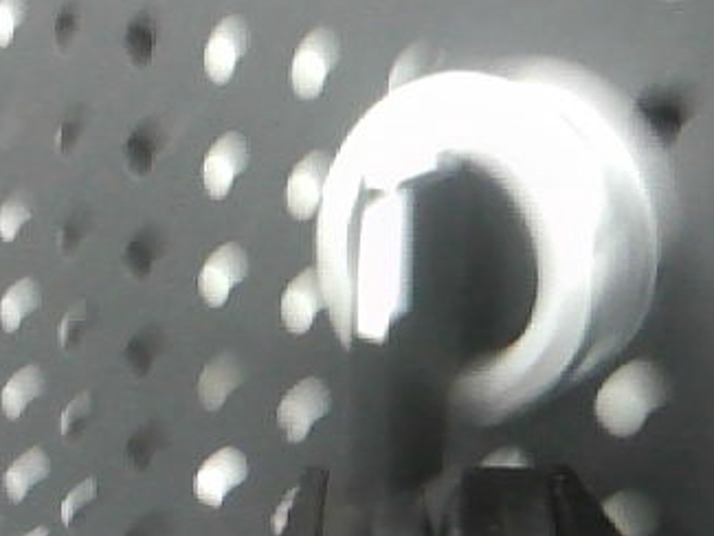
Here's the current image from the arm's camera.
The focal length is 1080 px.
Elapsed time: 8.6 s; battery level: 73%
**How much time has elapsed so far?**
8.6 seconds

**Estimate how far from the lens the point at <482, 240> is. Answer in cm. Just the number.**
12.0

**From this vantage point, how far off is the spot at pixel <578, 139>, in cm? Just the number.**
11.7

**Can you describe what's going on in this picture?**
A bright white, rounded object with an opening in the middle sits in front of a grey panel full of holes. A blurry dark shape rises from the bottom edge and overlaps it. The view is tilted and rather out of focus.

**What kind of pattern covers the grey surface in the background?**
It has rows of small holes, some of them bright and some dark.

**I need the actual distance from the point at <482, 240> to the spot at pixel <541, 365>, not the on-screen one. Answer in cm. Just the number.**
1.6

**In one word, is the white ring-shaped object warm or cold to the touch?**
Unknown

